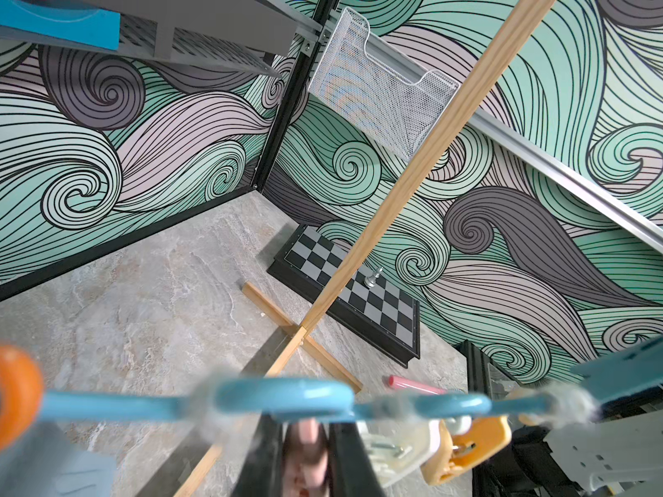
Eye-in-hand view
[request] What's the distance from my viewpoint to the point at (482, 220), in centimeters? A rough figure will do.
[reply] 69 cm
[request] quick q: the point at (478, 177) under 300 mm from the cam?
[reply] No
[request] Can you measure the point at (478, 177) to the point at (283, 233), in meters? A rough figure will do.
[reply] 0.47 m
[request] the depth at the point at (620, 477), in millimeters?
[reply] 375 mm
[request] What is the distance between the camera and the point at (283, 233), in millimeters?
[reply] 716 mm
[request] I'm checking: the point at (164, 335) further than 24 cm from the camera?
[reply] Yes
